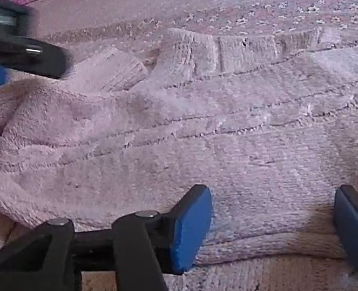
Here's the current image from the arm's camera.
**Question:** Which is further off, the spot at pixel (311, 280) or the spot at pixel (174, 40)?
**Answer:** the spot at pixel (174, 40)

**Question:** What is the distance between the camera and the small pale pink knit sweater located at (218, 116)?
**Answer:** 21.7 centimetres

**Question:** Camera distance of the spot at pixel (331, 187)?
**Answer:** 15.5 centimetres

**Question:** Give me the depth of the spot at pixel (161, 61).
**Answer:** 31.8 centimetres

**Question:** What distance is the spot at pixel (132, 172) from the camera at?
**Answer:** 19.7 centimetres

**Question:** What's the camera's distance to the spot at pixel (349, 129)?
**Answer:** 17.8 centimetres

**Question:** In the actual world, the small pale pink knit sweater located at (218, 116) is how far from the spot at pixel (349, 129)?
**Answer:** 7.0 centimetres

